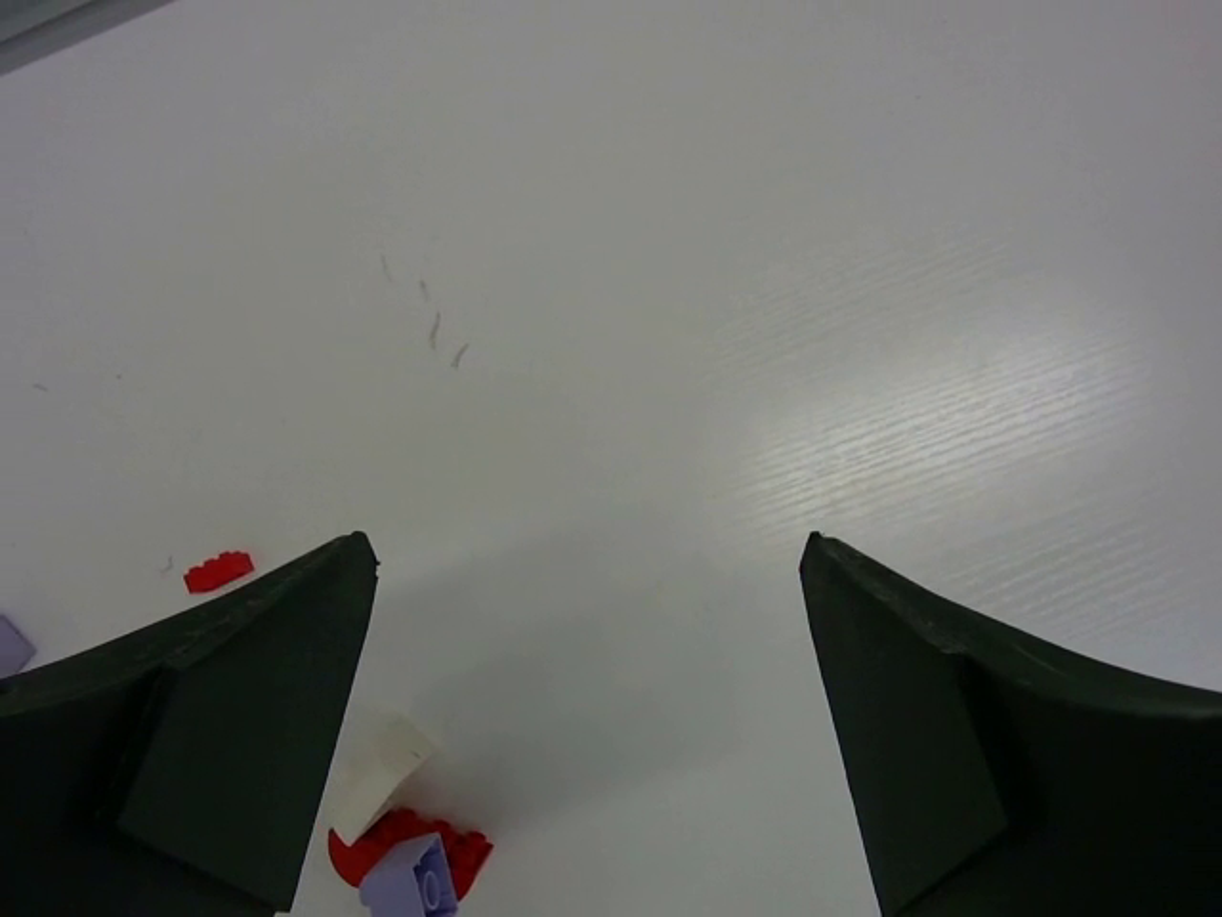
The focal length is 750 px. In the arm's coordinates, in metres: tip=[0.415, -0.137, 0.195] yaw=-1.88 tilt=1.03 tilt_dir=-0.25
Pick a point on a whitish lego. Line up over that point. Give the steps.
Whitish lego: at (382, 757)
Where the gripper would land: (645, 567)
Offset right in the image ≈ -0.111 m
Offset up in the image ≈ -0.079 m
Image right, in the arm's axes = (cos(yaw), sin(yaw)) = (cos(-1.88), sin(-1.88)) = (-0.304, -0.953)
Image up, in the arm's axes = (-sin(yaw), cos(yaw)) = (0.953, -0.304)
Move = offset right × image right + offset up × image up = -0.111 × (-0.304, -0.953) + (-0.079) × (0.953, -0.304) = (-0.042, 0.130) m
New position = tip + move = (0.415, -0.137) + (-0.042, 0.130) = (0.373, -0.007) m
Distance to move = √((-0.042)² + 0.130²) = 0.137 m
Already lined up (within 0.02 m)? 0.137 ≥ 0.02, so no
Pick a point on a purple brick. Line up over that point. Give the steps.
Purple brick: at (424, 885)
Where the gripper would land: (645, 567)
Offset right in the image ≈ -0.081 m
Offset up in the image ≈ -0.117 m
Image right, in the arm's axes = (cos(yaw), sin(yaw)) = (cos(-1.88), sin(-1.88)) = (-0.304, -0.953)
Image up, in the arm's axes = (-sin(yaw), cos(yaw)) = (0.953, -0.304)
Move = offset right × image right + offset up × image up = -0.081 × (-0.304, -0.953) + (-0.117) × (0.953, -0.304) = (-0.087, 0.113) m
New position = tip + move = (0.415, -0.137) + (-0.087, 0.113) = (0.328, -0.024) m
Distance to move = √((-0.087)² + 0.113²) = 0.143 m
Already lined up (within 0.02 m)? 0.143 ≥ 0.02, so no
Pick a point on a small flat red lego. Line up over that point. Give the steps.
Small flat red lego: at (218, 570)
Where the gripper would land: (645, 567)
Offset right in the image ≈ -0.192 m
Offset up in the image ≈ 0.001 m
Image right, in the arm's axes = (cos(yaw), sin(yaw)) = (cos(-1.88), sin(-1.88)) = (-0.304, -0.953)
Image up, in the arm's axes = (-sin(yaw), cos(yaw)) = (0.953, -0.304)
Move = offset right × image right + offset up × image up = -0.192 × (-0.304, -0.953) + 0.001 × (0.953, -0.304) = (0.059, 0.183) m
New position = tip + move = (0.415, -0.137) + (0.059, 0.183) = (0.474, 0.046) m
Distance to move = √(0.059² + 0.183²) = 0.192 m
Already lined up (within 0.02 m)? 0.192 ≥ 0.02, so no
